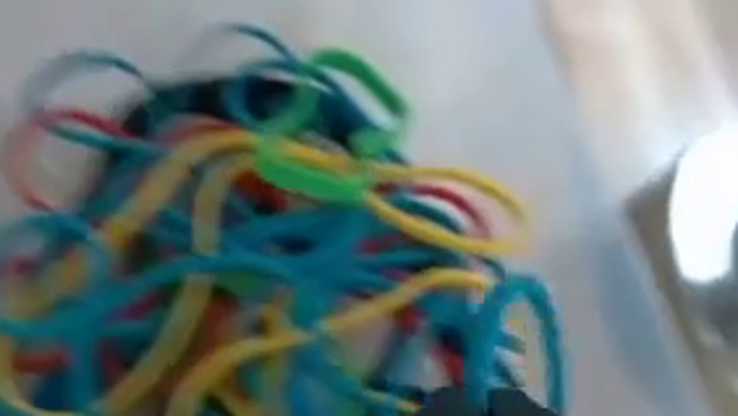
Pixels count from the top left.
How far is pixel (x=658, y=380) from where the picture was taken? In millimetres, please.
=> It's 269 mm away.
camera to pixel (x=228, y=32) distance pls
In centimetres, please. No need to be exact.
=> Maybe 28 cm.
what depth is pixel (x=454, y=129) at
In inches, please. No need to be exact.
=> It's roughly 12 in from the lens.
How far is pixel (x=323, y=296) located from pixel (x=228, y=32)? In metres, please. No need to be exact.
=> Estimated: 0.13 m.
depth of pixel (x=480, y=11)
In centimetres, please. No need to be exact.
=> That's 33 cm.
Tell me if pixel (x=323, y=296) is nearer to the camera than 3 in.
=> No
